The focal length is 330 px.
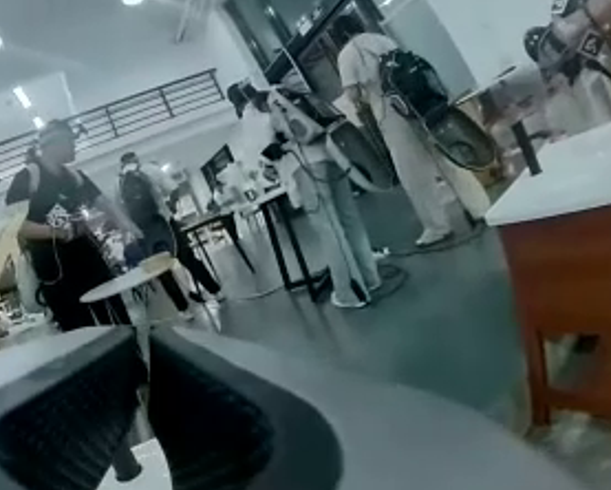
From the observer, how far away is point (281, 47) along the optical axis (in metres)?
5.271

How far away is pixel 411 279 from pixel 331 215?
0.616 meters

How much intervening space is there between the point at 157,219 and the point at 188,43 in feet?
18.800

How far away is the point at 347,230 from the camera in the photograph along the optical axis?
7.025ft

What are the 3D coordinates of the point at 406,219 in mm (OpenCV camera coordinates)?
(941, -212, 3339)

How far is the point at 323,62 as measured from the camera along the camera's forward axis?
480.7 cm

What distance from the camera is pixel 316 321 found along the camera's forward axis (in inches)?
83.49

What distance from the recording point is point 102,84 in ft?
17.723

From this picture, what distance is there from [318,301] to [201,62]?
6272 mm

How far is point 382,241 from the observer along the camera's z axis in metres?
3.047

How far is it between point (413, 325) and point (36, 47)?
272.82 inches

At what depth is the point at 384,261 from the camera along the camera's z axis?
2618 mm

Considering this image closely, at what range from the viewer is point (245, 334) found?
224.6cm

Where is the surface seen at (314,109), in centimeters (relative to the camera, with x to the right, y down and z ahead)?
(8.9, -77.4, 193.0)

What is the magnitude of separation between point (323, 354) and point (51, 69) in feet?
23.114

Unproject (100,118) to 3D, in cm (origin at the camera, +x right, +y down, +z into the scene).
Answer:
(-389.5, -245.3, 534.4)

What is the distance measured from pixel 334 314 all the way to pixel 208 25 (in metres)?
6.564

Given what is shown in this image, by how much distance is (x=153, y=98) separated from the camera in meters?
5.864
